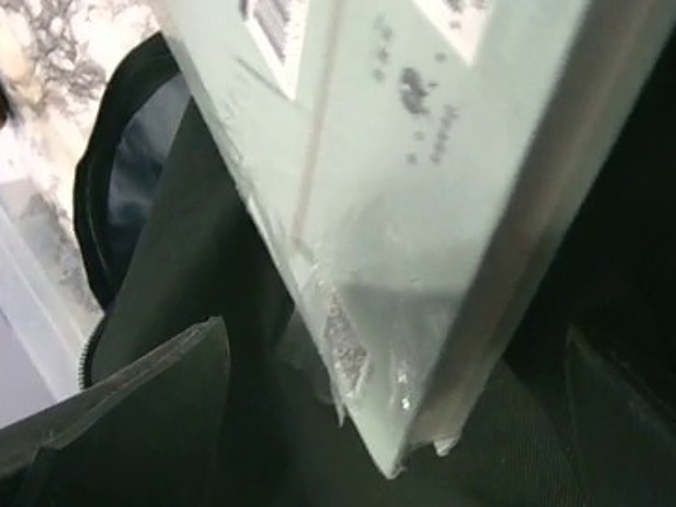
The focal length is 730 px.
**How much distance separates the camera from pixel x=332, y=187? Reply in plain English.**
Pixel x=332, y=187 lies at roughly 150 mm from the camera.

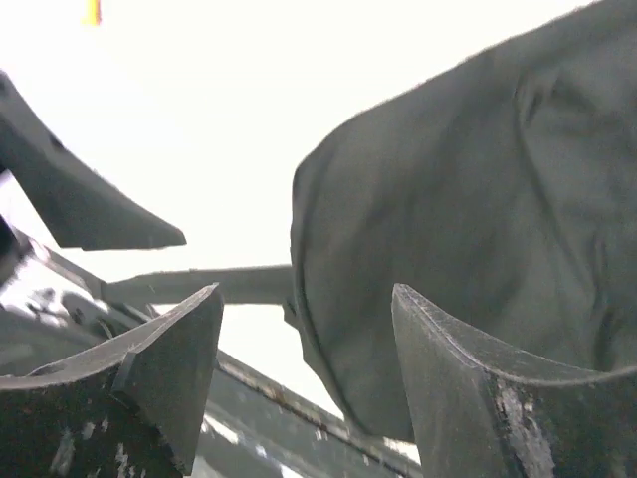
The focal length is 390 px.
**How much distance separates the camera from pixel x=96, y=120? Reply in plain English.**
Pixel x=96, y=120 lies at roughly 489 mm from the camera.

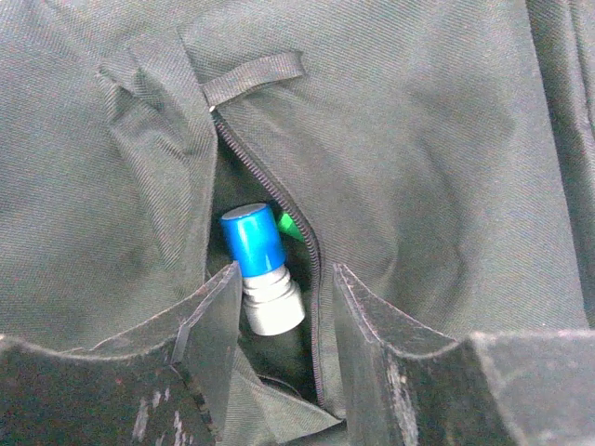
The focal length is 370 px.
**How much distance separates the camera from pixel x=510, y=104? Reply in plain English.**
Pixel x=510, y=104 lies at roughly 158 mm from the camera.

